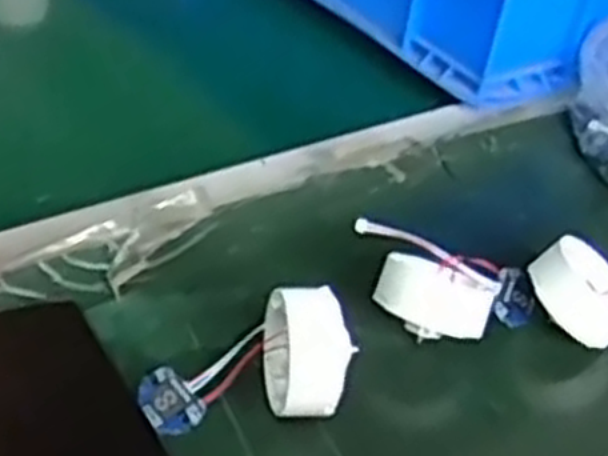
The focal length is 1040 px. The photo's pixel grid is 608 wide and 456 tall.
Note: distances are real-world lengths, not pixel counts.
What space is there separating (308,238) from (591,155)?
0.225 metres

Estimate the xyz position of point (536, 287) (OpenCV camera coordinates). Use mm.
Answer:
(115, 29, 525)

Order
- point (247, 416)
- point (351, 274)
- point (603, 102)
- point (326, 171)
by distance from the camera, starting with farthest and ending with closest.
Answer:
point (603, 102)
point (326, 171)
point (351, 274)
point (247, 416)

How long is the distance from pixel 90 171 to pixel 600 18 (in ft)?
1.843

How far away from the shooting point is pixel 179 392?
45.1 cm

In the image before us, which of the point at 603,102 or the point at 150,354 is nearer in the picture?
the point at 150,354

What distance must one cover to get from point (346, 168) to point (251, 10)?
1.074 ft

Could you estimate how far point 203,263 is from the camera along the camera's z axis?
0.527 metres

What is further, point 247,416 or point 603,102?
point 603,102

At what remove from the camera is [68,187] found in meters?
1.090

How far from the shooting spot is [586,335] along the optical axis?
517mm

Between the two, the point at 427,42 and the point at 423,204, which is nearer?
the point at 423,204

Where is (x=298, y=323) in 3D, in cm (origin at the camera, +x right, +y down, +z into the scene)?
(-0.3, 3.9, 44.1)

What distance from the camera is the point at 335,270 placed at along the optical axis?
0.523m

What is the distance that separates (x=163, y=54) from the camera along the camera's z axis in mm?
966

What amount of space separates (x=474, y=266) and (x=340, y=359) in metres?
0.122

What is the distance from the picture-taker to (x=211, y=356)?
491 mm

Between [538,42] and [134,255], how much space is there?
338 millimetres

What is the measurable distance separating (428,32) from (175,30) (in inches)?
12.26

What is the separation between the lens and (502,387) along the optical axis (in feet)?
1.675

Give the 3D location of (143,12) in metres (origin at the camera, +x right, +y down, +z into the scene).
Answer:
(-0.149, -0.199, 0.952)

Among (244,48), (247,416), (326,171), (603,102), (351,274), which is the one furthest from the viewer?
(244,48)

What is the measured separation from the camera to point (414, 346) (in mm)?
508
